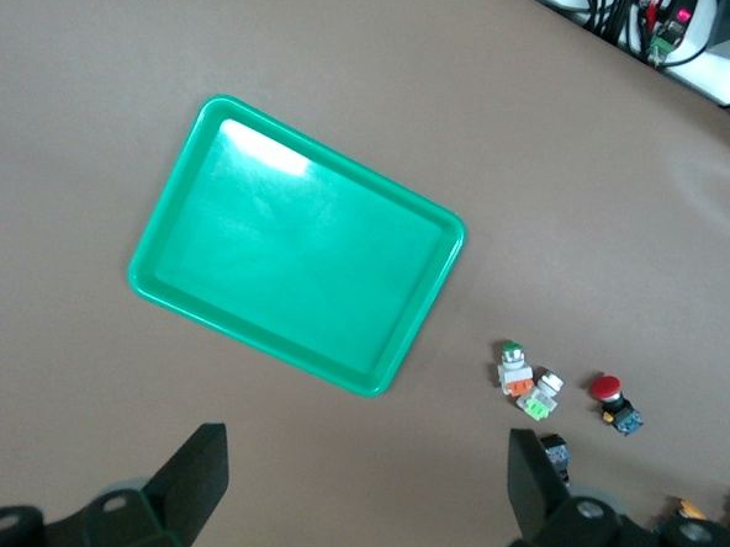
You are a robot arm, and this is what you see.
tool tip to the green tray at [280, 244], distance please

448 mm

